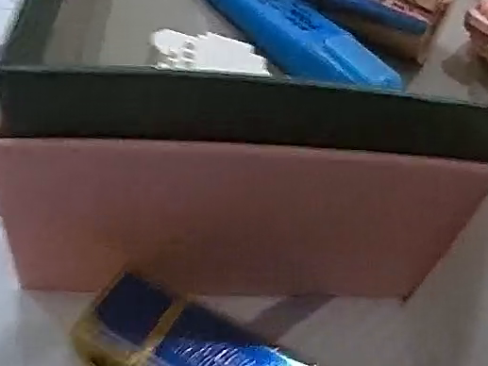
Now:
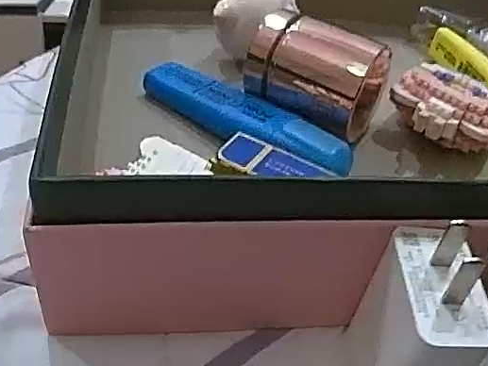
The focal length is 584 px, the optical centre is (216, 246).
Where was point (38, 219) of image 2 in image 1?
[7, 129]
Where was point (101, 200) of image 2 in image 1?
[99, 104]
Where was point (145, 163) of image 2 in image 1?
[162, 63]
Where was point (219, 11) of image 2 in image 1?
out of view
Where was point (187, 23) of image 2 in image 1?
out of view
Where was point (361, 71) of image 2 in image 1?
out of view
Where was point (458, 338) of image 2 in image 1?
out of view
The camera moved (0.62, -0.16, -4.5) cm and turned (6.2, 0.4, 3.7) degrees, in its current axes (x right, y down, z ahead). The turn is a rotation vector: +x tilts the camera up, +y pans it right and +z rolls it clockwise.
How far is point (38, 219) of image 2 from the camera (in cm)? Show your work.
Match in image 1: (7, 129)
Lens distortion: too large to triangulate
Depth ≈ 14.1 cm
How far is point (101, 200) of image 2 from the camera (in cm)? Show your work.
Match in image 1: (99, 104)
Lens distortion: too large to triangulate
Depth ≈ 13.9 cm
